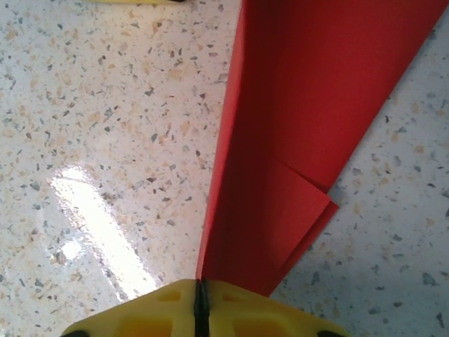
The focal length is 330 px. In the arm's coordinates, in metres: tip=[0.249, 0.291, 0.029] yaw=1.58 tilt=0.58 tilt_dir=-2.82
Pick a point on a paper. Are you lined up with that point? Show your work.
Paper: at (305, 92)
Where the gripper would land: (213, 279)
Offset right in the image ≈ 0.032 m
Offset up in the image ≈ 0.061 m
Image right, in the arm's axes = (cos(yaw), sin(yaw)) = (cos(1.58), sin(1.58)) = (-0.009, 1.000)
Image up, in the arm's axes = (-sin(yaw), cos(yaw)) = (-1.000, -0.009)
Move = offset right × image right + offset up × image up = 0.032 × (-0.009, 1.000) + 0.061 × (-1.000, -0.009) = (-0.061, 0.031) m
Goal = tip + move = (0.249, 0.291) + (-0.061, 0.031) = (0.188, 0.322) m
Distance to move = √((-0.061)² + 0.031²) = 0.068 m
Lined up (within 0.02 m)? 0.068 ≥ 0.02, so no
